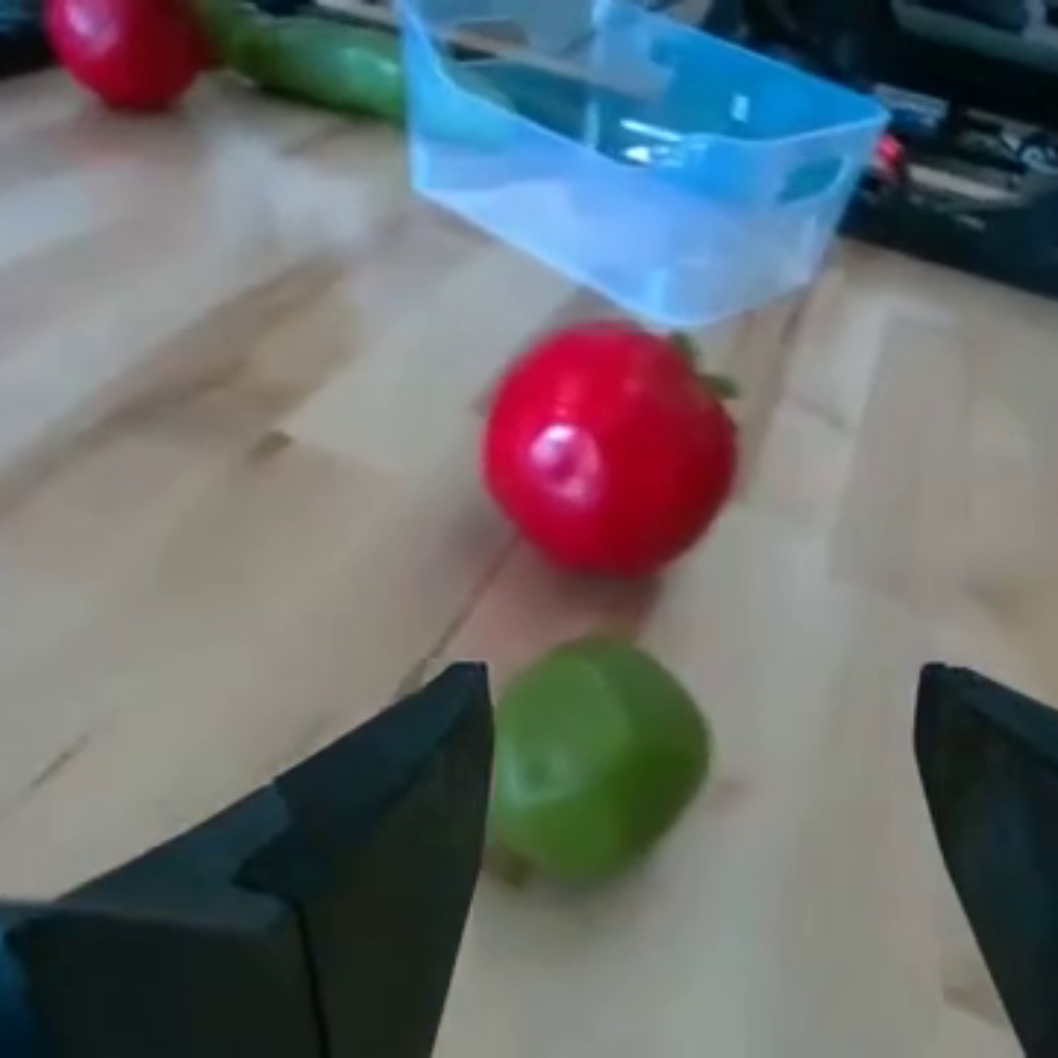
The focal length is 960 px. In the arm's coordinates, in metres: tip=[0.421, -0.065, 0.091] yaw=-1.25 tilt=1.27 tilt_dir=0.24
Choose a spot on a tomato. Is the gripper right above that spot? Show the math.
Tomato: pixel (609, 442)
Going straight down, the gripper lands: below the image
Gap right in the image ≈ -0.002 m
Gap up in the image ≈ 0.126 m
Image right, in the arm's axes = (cos(yaw), sin(yaw)) = (cos(-1.25), sin(-1.25)) = (0.315, -0.949)
Image up, in the arm's axes = (-sin(yaw), cos(yaw)) = (0.949, 0.315)
Move = gap right · image right + gap up · image up = -0.002 · (0.315, -0.949) + 0.126 · (0.949, 0.315) = (0.119, 0.042) m
Goal = tip + move = (0.421, -0.065) + (0.119, 0.042) = (0.540, -0.023) m
Length of the move = √(0.119² + 0.042²) = 0.126 m
Lined up (within 0.02 m)? 0.126 ≥ 0.02, so no
